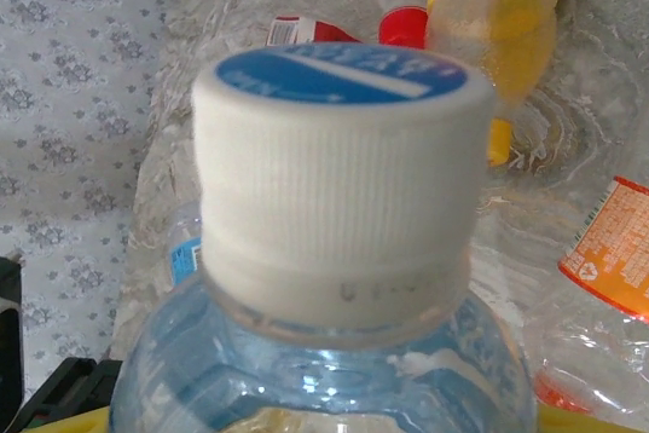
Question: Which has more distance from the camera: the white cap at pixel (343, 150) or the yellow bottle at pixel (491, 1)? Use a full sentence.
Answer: Between the yellow bottle at pixel (491, 1) and the white cap at pixel (343, 150), the greater distance from the camera belongs to the yellow bottle.

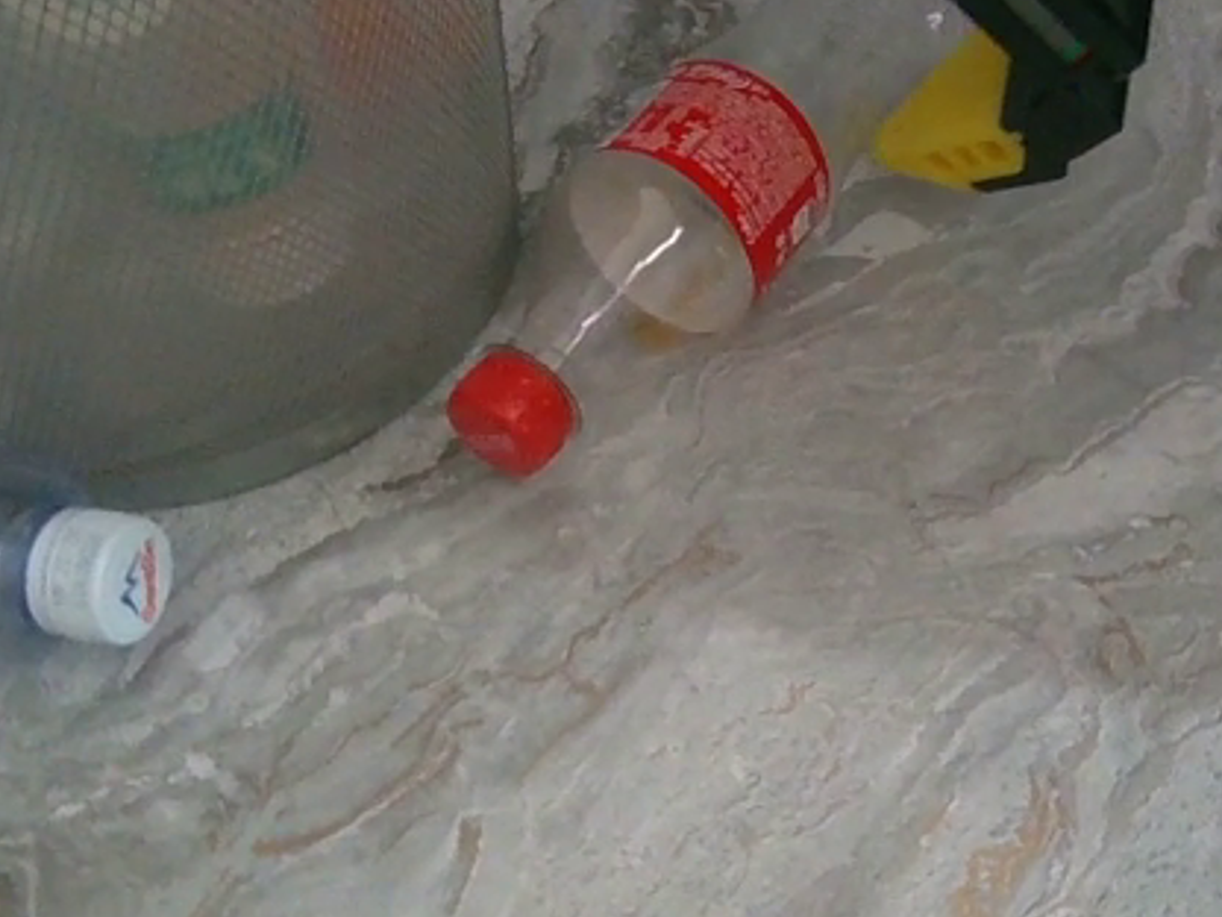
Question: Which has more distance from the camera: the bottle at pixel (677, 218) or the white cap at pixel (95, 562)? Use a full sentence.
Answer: Between the white cap at pixel (95, 562) and the bottle at pixel (677, 218), the greater distance from the camera belongs to the bottle.

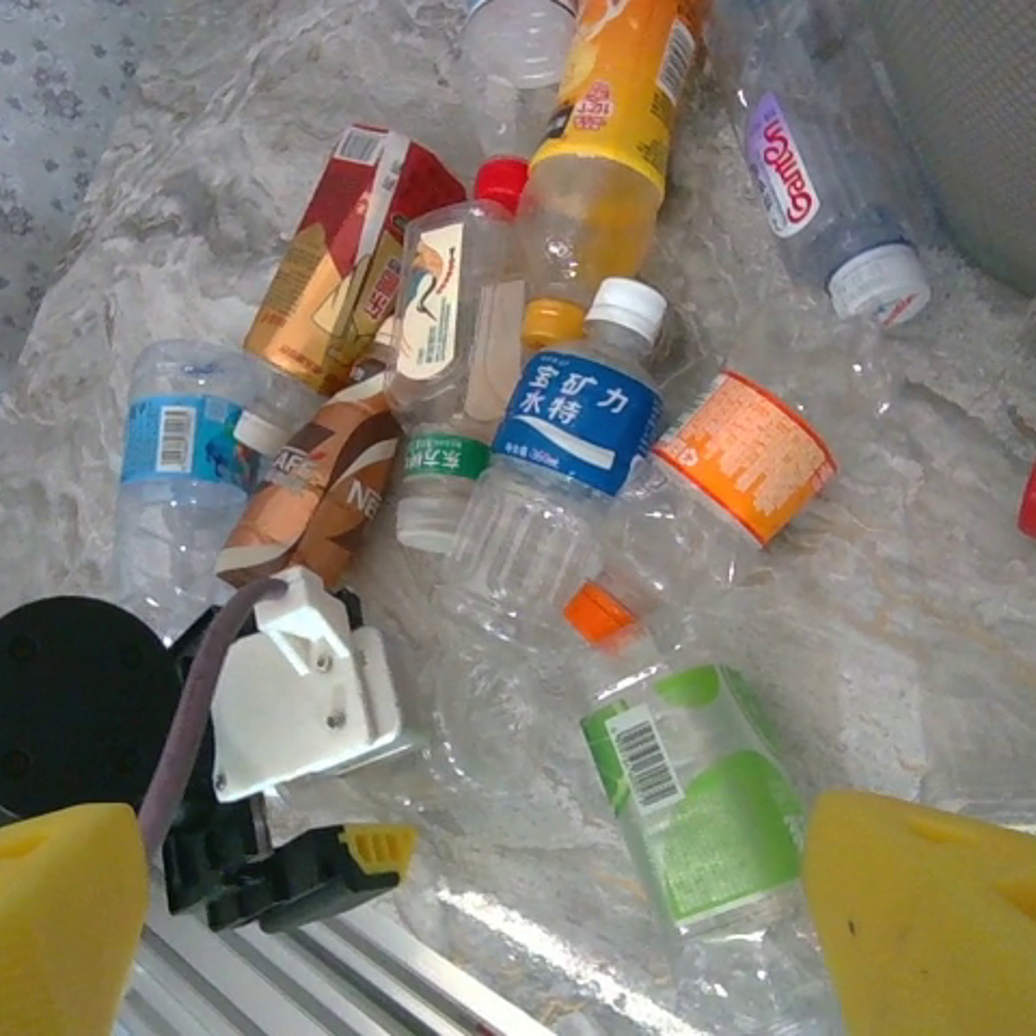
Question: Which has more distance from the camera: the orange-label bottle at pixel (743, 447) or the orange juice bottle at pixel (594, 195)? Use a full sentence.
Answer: Between the orange juice bottle at pixel (594, 195) and the orange-label bottle at pixel (743, 447), the greater distance from the camera belongs to the orange juice bottle.

